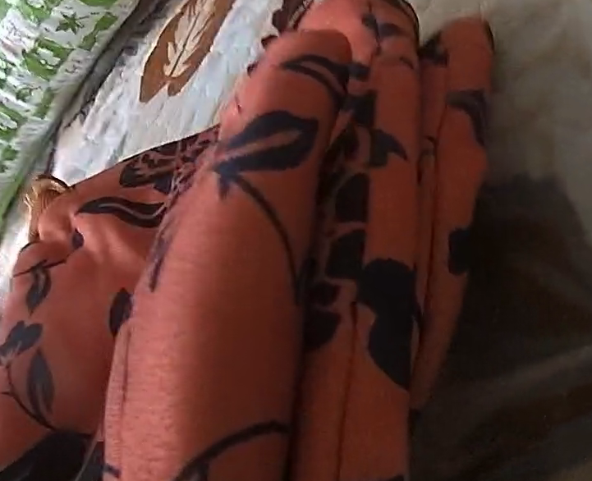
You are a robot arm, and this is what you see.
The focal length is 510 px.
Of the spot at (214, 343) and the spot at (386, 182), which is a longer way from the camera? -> The spot at (386, 182)
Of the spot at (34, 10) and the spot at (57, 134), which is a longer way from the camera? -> The spot at (57, 134)
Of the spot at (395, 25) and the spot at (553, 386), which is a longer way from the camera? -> The spot at (395, 25)
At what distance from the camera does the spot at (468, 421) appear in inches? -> ~4.5 inches
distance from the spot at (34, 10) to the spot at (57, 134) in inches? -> ~6.3 inches
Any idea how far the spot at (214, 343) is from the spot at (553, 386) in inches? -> ~3.2 inches
